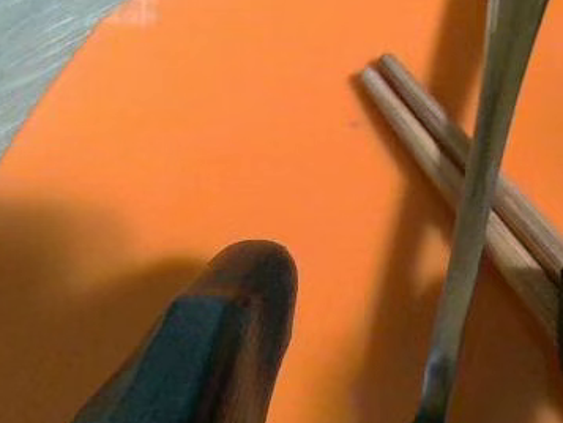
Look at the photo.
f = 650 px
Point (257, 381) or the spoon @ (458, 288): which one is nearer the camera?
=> point (257, 381)
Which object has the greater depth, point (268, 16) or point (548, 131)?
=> point (268, 16)
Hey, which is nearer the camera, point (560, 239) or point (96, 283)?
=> point (560, 239)
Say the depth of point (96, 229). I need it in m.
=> 0.142
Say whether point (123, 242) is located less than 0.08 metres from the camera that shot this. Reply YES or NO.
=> NO
